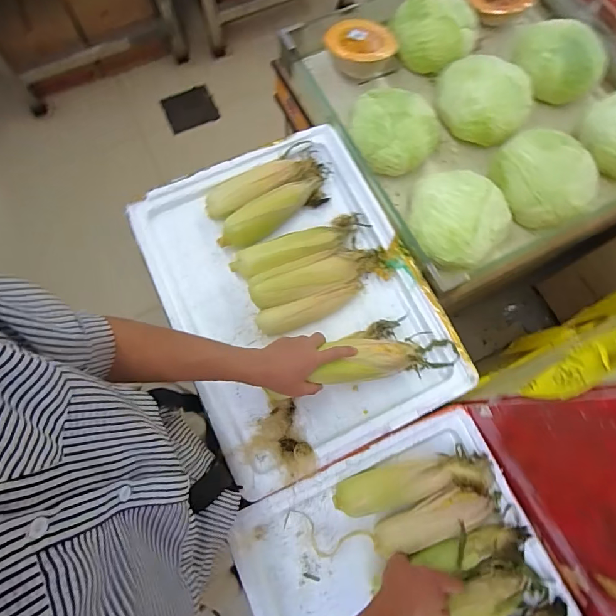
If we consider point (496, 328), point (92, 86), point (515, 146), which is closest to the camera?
point (515, 146)

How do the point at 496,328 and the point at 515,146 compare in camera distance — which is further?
the point at 496,328

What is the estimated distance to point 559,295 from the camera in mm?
1428

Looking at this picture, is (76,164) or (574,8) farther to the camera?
(76,164)

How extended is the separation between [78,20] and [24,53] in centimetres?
37.5

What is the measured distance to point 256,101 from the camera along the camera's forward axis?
1.645 metres

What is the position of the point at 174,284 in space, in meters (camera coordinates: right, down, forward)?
(-0.246, -0.043, 0.729)

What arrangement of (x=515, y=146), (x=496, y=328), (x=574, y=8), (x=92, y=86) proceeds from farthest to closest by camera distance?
1. (x=92, y=86)
2. (x=496, y=328)
3. (x=574, y=8)
4. (x=515, y=146)

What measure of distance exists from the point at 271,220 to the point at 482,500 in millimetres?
593

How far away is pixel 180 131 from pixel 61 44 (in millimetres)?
522

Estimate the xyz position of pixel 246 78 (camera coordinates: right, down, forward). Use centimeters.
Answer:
(-25.6, -96.3, 165.7)

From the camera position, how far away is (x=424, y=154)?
79.9 centimetres

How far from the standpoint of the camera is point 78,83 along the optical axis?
1712 mm

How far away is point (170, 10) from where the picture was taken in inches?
61.47

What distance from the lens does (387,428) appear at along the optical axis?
26.12 inches

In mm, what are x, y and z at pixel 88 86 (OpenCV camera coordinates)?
(-950, -958, 1711)

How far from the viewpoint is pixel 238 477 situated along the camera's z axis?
635 millimetres

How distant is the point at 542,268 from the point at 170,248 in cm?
118.4

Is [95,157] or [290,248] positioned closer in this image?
[290,248]

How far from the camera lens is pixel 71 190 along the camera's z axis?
183.6cm

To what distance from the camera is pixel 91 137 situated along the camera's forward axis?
1734 millimetres

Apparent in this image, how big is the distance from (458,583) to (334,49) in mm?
1010

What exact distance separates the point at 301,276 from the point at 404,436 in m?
0.324
